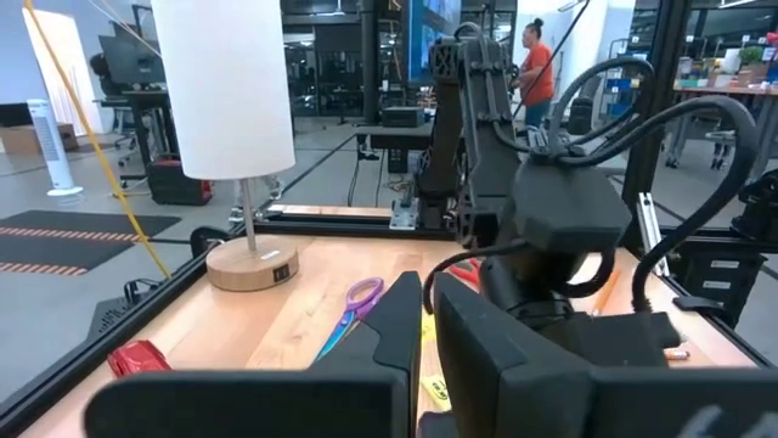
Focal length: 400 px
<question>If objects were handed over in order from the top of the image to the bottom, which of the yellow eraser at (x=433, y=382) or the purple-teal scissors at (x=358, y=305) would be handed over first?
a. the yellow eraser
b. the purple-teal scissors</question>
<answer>b.</answer>
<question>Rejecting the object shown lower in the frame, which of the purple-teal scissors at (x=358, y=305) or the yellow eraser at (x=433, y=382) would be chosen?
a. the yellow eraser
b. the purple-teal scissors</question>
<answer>b.</answer>
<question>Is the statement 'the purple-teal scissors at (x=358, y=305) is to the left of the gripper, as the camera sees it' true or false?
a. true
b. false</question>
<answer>a.</answer>
